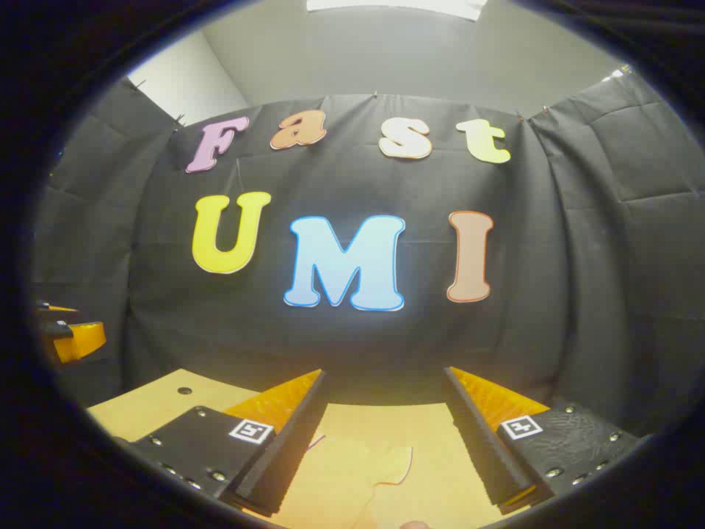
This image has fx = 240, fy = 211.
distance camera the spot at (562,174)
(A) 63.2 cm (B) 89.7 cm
A

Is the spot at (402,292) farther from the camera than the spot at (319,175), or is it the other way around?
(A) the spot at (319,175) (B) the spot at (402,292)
A

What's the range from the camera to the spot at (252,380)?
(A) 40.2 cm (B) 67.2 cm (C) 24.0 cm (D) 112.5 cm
B

